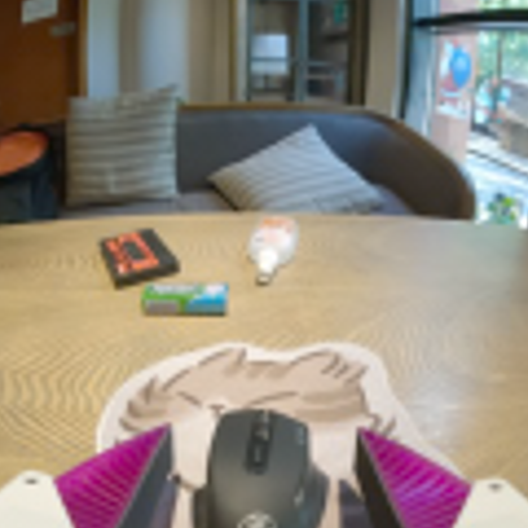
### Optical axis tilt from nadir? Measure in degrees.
62

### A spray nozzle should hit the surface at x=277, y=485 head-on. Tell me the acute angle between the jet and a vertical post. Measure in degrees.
4

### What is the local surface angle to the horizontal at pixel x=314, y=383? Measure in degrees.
1

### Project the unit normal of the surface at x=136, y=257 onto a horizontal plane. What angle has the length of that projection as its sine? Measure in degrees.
1

